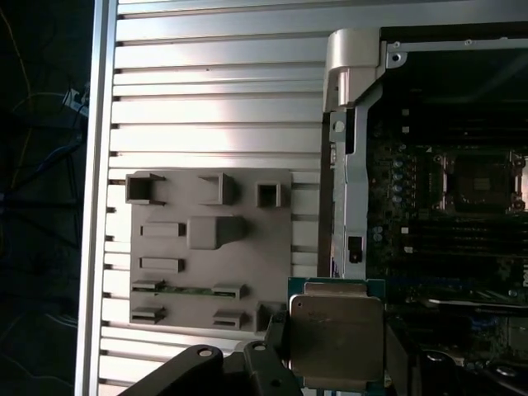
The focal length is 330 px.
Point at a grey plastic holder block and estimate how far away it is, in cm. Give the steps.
Pixel: (217, 271)
Edges: (131, 250), (290, 250)
Span in the image = 290 - 131 = 159 px
Actual span: about 21.3 cm
Distance = focal length * actual span / span in the image = 330 * 21.3 / 159 = 44.2 cm
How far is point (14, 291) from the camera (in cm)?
133.5
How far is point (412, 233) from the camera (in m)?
0.372
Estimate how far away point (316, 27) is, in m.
0.413
